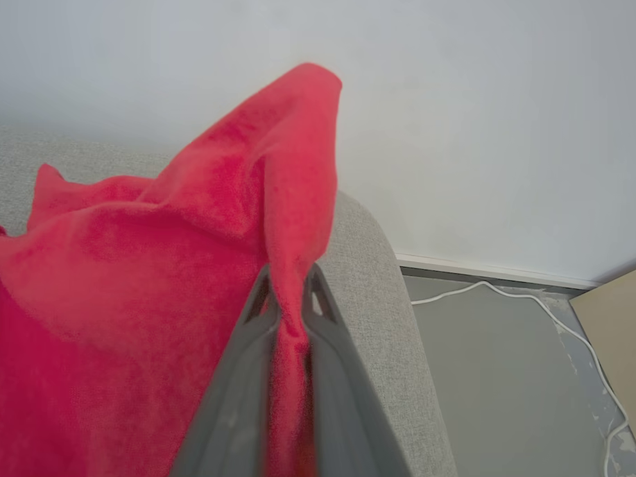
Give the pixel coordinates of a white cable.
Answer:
[552, 313]

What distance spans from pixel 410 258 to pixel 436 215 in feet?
0.38

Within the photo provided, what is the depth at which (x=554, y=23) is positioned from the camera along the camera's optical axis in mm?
315

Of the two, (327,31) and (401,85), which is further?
(401,85)

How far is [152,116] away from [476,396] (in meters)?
0.67

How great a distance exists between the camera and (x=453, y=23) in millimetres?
312

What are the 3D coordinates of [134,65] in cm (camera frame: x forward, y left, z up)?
(32.1, 17.2, 16.3)

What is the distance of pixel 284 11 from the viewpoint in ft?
0.97

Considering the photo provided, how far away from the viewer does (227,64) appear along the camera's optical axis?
12.89 inches

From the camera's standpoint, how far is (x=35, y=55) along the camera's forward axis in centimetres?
30.4

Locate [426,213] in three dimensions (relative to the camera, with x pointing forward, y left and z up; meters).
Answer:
(0.523, -0.162, 0.038)

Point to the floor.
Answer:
[482, 375]

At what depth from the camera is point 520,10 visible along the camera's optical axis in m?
0.30

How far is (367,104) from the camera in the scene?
0.37m

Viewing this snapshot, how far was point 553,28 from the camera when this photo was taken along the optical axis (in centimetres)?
31.8

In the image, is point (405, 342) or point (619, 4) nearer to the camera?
point (405, 342)

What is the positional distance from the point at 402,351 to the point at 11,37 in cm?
41.8

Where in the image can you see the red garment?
[88,305]

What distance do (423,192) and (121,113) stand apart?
384 mm

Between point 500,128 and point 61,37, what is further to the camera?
point 500,128
